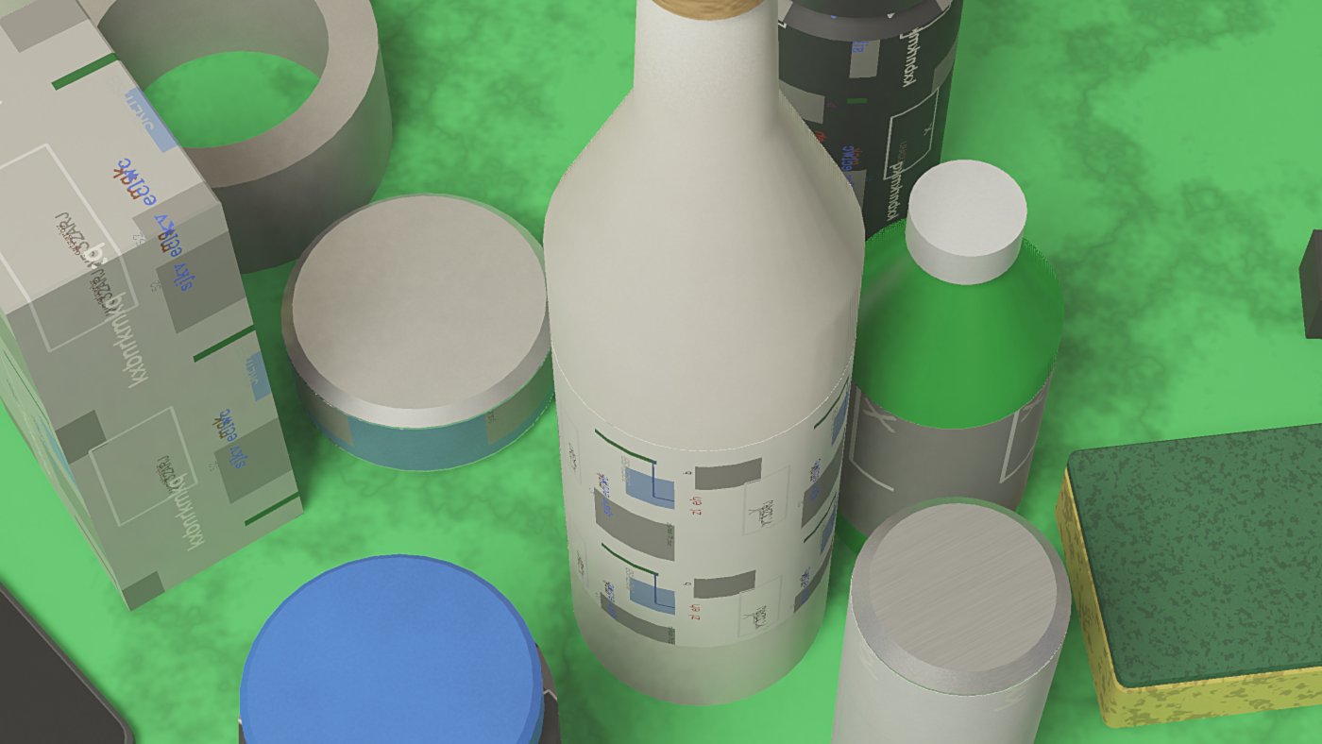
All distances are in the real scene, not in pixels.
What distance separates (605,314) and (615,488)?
75mm

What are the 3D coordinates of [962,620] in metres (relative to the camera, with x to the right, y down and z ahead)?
(0.072, 0.059, 0.606)

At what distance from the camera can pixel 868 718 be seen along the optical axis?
638mm

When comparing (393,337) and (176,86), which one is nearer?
(393,337)

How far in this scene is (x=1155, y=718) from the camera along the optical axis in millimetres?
732

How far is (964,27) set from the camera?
2.856 feet

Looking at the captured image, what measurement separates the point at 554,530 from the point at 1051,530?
15.0 cm

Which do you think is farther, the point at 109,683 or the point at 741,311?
the point at 109,683

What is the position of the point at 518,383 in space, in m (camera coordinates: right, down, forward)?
(-0.042, 0.004, 0.761)

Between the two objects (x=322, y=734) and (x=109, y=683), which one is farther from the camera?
(x=109, y=683)

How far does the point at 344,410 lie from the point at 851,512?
15.3cm

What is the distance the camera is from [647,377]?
1.930 ft

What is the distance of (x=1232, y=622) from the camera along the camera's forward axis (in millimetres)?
715

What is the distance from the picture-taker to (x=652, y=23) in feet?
1.706

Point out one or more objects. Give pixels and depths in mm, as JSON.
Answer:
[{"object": "box", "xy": [126, 317], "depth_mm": 647}, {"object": "bottle", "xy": [948, 352], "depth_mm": 667}]

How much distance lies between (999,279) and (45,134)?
246 millimetres

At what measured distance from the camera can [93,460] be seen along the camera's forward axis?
27.01 inches

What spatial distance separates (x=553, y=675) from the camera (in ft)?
2.448
